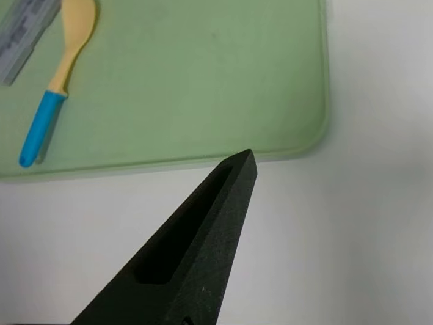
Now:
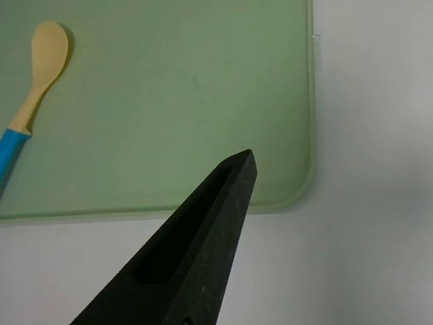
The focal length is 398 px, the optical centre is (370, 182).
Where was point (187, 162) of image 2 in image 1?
[210, 116]
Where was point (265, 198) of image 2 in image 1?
[281, 145]
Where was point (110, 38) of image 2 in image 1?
[134, 1]
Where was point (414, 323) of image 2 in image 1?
[423, 257]
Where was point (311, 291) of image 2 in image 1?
[328, 230]
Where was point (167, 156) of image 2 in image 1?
[192, 111]
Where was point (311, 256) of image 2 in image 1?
[328, 199]
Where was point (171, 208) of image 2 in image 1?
[198, 158]
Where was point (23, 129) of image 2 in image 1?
[60, 91]
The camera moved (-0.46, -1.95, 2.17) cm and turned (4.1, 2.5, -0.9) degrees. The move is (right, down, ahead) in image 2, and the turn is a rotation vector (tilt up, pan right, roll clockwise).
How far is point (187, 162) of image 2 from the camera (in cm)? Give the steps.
Same point in image 1: (210, 116)
Lens distortion: small
Corrected for the turn = (210, 116) rotated by (-4.1, -2.5, 0.9) degrees = (192, 141)
Parallax in y = 141 - 162 = -21 px
Pixels from centre = 141 - 182 = -41 px
Depth = (focal length · move down - pixels from centre · move ahead) / parallax = (398 · (-1.95) - (-41) · 2.17) / (-21) = (-776.1 - (-88.97)) / (-21) = -687.13 / (-21) = 32.7 cm
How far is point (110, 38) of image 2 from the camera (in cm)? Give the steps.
Same point in image 1: (134, 1)
Lens distortion: small
Corrected for the turn = (134, 1) rotated by (-4.1, -2.5, 0.9) degrees = (120, 26)
Parallax in y = 26 - 38 = -12 px
Pixels from centre = 26 - 182 = -156 px
Depth = (focal length · move down - pixels from centre · move ahead) / parallax = (398 · (-1.95) - (-156) · 2.17) / (-12) = (-776.1 - (-338.52)) / (-12) = -437.58 / (-12) = 36.5 cm
